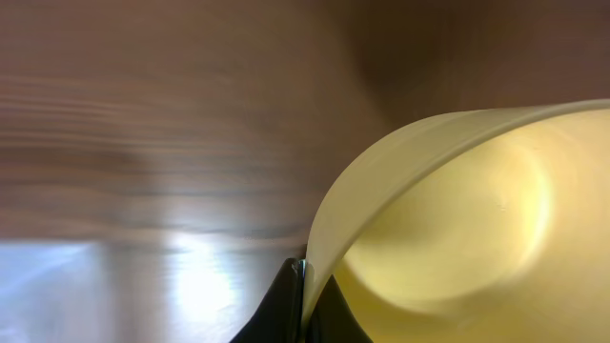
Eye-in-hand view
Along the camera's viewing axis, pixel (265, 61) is 22.4 centimeters out.
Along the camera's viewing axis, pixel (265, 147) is 23.6 centimeters out.
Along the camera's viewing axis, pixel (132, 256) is 24.6 centimeters out.
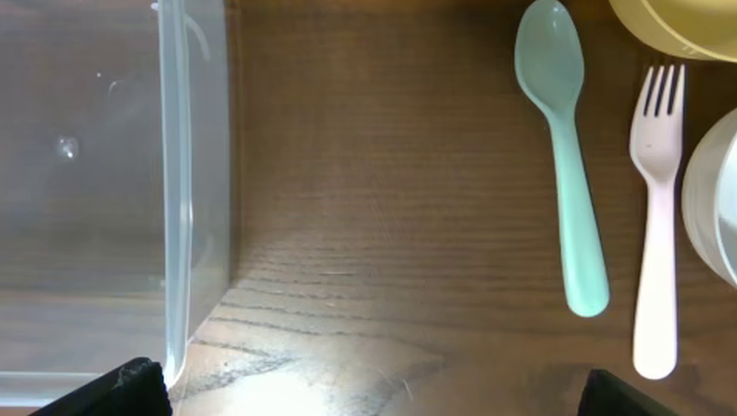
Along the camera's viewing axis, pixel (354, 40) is 25.6 centimeters out.
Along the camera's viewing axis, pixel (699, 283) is 26.2 centimeters out.
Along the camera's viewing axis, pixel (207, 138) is 26.0 centimeters out.
